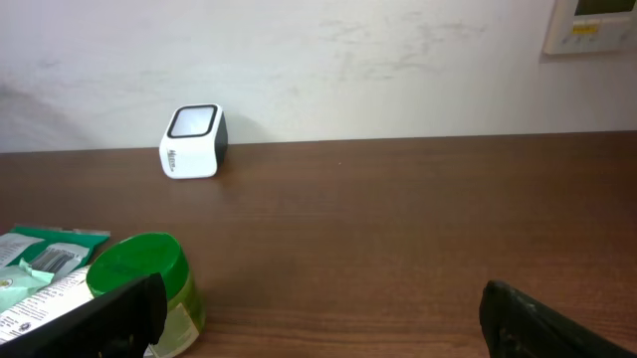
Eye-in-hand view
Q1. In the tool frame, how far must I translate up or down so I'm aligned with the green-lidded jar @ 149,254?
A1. Down: 3.3 inches.

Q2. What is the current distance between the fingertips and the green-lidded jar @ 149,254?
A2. 7.7 inches.

